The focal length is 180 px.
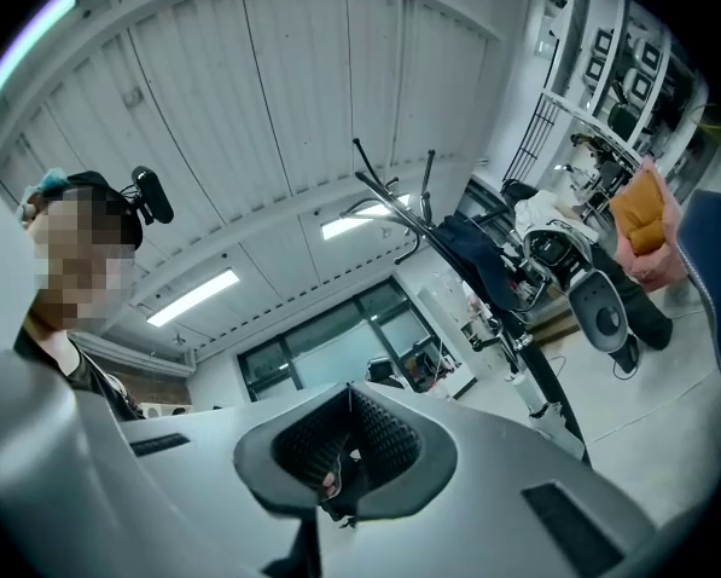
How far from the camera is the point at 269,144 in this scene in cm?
115.6

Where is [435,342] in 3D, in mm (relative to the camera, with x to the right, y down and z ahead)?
(1437, 1020, 3294)

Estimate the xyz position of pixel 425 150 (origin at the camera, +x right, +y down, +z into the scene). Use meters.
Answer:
(0.871, -1.812, 2.016)

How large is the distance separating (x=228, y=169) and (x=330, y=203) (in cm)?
111.3

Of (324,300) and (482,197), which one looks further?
(482,197)

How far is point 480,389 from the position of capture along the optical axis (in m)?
2.40

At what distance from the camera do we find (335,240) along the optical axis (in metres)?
2.54

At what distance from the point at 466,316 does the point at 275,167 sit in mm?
3079

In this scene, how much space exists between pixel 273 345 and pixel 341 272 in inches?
75.27

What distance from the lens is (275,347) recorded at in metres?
3.19

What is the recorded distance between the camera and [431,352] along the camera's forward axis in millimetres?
3240

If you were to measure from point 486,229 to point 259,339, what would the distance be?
20.548 feet

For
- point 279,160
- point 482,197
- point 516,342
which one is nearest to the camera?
point 516,342

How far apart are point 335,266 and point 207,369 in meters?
3.02

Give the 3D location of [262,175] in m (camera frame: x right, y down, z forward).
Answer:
(-0.844, -0.999, 1.332)

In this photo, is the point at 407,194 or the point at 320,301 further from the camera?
the point at 320,301

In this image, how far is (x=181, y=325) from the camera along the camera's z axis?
77.21 inches

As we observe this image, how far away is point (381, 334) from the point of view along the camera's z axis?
3363 millimetres

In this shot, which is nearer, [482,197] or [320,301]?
[320,301]

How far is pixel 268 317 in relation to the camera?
300.1cm

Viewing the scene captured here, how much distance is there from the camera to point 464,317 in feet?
8.56

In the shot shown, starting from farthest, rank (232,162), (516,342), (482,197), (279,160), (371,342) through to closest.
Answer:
(482,197) → (371,342) → (279,160) → (232,162) → (516,342)

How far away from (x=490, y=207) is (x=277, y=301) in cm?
679.9
